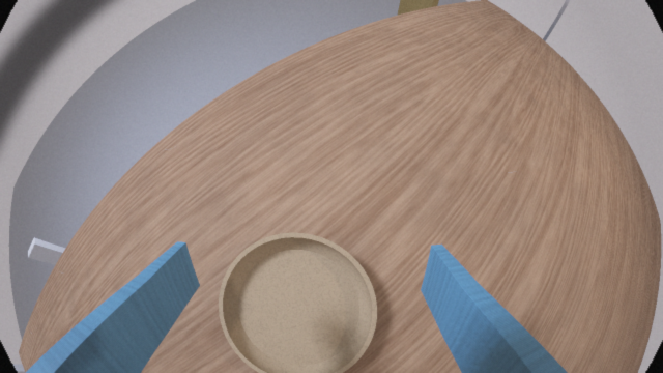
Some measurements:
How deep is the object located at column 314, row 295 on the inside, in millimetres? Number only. 13
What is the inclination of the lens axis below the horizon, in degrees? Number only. 68
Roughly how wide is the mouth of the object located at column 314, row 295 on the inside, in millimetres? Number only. 105
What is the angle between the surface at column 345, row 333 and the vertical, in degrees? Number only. 90
